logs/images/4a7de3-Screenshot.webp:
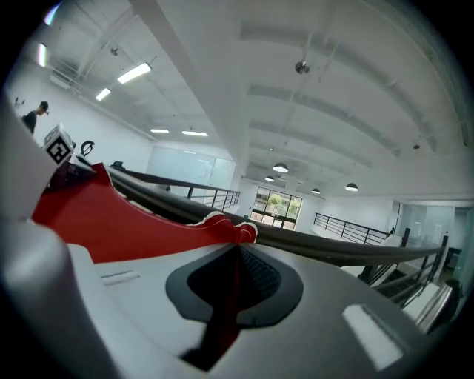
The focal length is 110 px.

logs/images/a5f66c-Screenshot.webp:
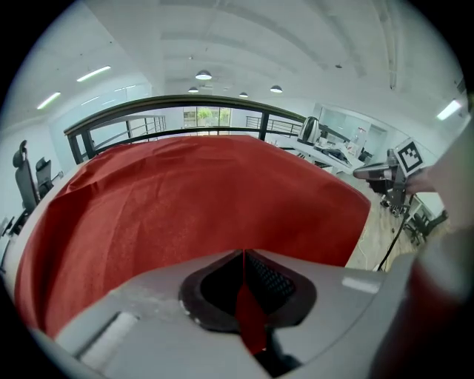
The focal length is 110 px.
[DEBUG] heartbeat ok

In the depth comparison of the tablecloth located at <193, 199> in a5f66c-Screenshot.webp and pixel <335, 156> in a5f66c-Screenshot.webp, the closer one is the tablecloth located at <193, 199> in a5f66c-Screenshot.webp.
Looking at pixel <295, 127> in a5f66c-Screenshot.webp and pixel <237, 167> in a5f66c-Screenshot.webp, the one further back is pixel <295, 127> in a5f66c-Screenshot.webp.
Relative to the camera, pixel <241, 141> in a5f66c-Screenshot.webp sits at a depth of 0.53m.
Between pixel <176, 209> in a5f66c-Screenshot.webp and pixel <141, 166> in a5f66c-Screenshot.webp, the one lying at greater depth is pixel <141, 166> in a5f66c-Screenshot.webp.
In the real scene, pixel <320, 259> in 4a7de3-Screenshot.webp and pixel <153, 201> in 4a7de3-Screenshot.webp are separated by 0.53m, point to point.
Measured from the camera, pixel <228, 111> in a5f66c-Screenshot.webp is 6.53m away.
